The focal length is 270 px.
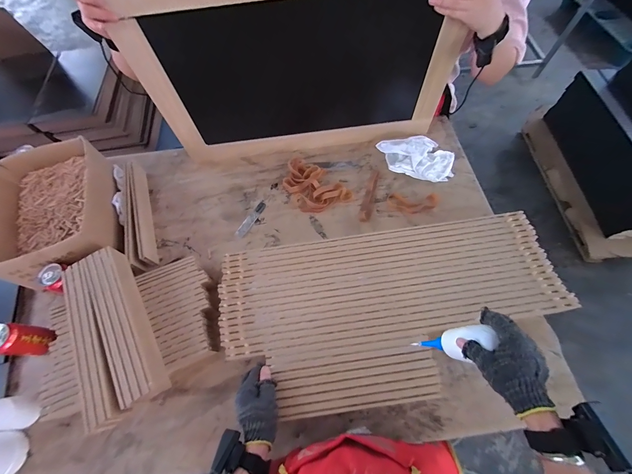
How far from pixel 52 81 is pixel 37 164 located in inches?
58.10

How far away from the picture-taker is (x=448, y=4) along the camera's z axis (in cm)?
57.5

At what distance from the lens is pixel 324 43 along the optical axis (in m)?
0.789

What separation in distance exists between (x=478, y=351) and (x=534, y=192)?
6.460 feet

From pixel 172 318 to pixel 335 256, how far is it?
40.4cm

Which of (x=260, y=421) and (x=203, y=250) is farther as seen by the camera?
(x=203, y=250)

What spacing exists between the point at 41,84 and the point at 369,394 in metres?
2.460

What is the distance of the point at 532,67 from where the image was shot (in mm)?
2073

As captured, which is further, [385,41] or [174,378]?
[385,41]

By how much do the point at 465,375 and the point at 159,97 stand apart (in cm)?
98.2

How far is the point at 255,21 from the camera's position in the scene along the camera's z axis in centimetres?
65.9

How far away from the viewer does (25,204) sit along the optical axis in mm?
771

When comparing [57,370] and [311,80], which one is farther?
[311,80]

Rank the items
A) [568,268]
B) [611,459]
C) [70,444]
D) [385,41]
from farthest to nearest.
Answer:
1. [568,268]
2. [385,41]
3. [70,444]
4. [611,459]

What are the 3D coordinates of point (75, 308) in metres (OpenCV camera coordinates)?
(-0.521, 0.156, 0.593)

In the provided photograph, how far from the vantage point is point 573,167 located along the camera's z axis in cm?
154.5

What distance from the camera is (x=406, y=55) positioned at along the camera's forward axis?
0.858 meters

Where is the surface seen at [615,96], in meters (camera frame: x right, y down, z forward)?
(1.658, -0.777, 1.516)

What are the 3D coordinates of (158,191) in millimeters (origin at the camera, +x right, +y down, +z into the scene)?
(-494, -143, 856)

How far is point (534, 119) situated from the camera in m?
1.810

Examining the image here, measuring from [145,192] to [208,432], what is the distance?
26.37 inches

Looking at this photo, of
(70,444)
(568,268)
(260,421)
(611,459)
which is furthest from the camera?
(568,268)

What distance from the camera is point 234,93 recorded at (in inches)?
29.94
